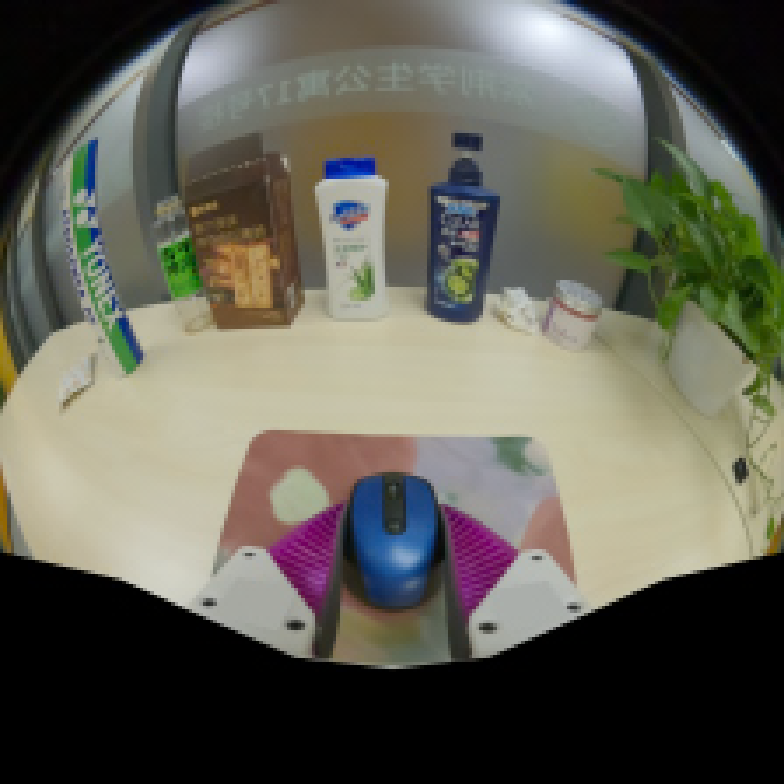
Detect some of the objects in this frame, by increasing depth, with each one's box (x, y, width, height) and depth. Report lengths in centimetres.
1. floral mouse pad: [217, 430, 361, 235], 22.2 cm
2. brown cardboard box: [186, 133, 118, 196], 24.9 cm
3. white body wash bottle: [315, 158, 73, 160], 27.2 cm
4. dark blue shampoo bottle: [427, 133, 73, 189], 28.1 cm
5. clear plastic bottle: [154, 196, 60, 136], 29.8 cm
6. white pink can: [542, 280, 60, 70], 31.8 cm
7. small white packet: [497, 287, 45, 49], 36.5 cm

